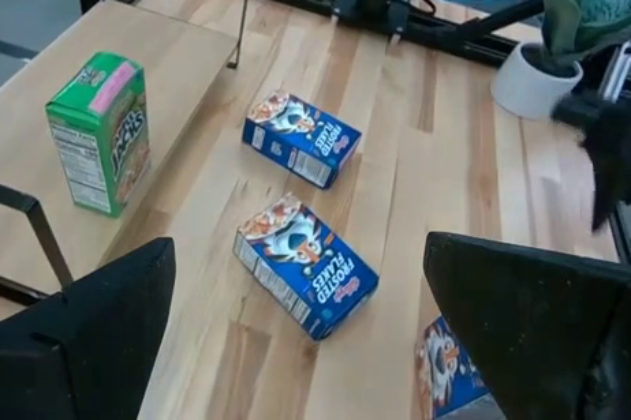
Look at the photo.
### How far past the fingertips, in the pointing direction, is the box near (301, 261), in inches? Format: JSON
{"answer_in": 10.1}

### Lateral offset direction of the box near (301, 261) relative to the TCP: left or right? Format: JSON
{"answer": "right"}

